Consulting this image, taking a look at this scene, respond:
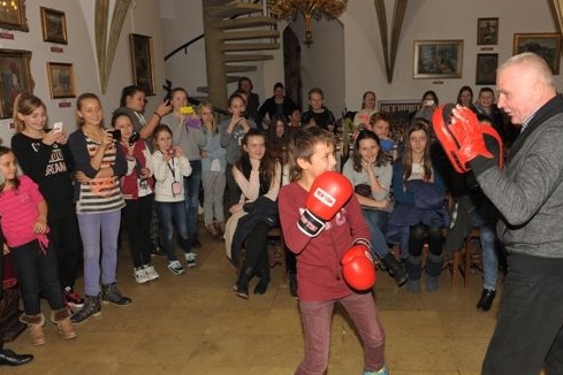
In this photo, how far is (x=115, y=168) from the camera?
4.29 m

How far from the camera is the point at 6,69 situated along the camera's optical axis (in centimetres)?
499

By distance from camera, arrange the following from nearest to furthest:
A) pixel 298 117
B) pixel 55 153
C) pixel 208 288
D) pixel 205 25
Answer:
pixel 55 153 < pixel 208 288 < pixel 298 117 < pixel 205 25

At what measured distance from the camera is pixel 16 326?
13.5ft

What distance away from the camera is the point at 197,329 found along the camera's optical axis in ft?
13.3

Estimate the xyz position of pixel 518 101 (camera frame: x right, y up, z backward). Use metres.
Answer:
(0.99, 0.36, -2.11)

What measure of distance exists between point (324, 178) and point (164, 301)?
9.02 feet

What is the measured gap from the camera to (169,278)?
5.19m

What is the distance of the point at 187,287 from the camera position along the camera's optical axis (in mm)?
4954

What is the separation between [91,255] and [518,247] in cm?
333

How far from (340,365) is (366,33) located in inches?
358

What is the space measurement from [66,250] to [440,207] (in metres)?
3.23

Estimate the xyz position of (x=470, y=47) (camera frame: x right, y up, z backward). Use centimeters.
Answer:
(403, 298, -1088)

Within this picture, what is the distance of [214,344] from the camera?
12.4 feet

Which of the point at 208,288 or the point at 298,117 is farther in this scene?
the point at 298,117

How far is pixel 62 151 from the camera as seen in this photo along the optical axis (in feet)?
13.4

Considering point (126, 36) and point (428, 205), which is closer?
point (428, 205)

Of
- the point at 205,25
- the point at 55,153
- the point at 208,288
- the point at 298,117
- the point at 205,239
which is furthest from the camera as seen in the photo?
the point at 205,25

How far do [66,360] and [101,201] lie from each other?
123cm

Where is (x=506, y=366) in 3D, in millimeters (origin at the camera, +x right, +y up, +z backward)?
(961, -767, -2152)

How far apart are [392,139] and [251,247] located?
6.85 feet

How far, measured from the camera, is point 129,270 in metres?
5.46
